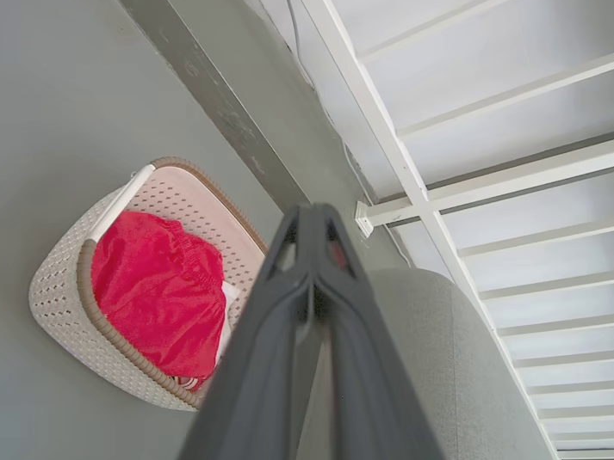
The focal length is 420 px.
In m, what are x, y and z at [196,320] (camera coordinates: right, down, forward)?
(-0.134, 0.109, 0.517)

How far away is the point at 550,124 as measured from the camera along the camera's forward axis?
101.3cm

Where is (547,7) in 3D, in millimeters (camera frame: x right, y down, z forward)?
(504, -466, 836)

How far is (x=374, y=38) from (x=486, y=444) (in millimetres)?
840

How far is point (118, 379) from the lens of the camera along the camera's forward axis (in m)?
0.452

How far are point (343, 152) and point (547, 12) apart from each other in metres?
0.545

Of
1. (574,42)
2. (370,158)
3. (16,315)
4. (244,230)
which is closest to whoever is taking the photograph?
(16,315)

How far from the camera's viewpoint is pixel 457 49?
0.935m

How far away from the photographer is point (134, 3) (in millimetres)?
628

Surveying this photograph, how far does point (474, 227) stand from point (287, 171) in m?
0.695

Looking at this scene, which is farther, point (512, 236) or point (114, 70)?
point (512, 236)

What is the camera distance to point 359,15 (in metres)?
0.934

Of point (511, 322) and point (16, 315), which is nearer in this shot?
point (16, 315)

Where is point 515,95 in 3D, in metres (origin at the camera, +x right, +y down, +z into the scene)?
(0.394, -0.256, 0.776)

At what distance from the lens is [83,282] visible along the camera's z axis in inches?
13.75

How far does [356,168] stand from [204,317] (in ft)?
2.412

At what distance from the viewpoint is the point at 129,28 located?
25.18 inches

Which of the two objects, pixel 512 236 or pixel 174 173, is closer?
pixel 174 173

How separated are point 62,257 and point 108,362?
0.383ft

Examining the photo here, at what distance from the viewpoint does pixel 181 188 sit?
51.9cm

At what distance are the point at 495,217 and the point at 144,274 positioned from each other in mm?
1032

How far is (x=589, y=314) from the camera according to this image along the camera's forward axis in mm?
1231

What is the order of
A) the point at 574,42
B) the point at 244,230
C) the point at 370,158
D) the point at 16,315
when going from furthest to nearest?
the point at 370,158 → the point at 574,42 → the point at 244,230 → the point at 16,315
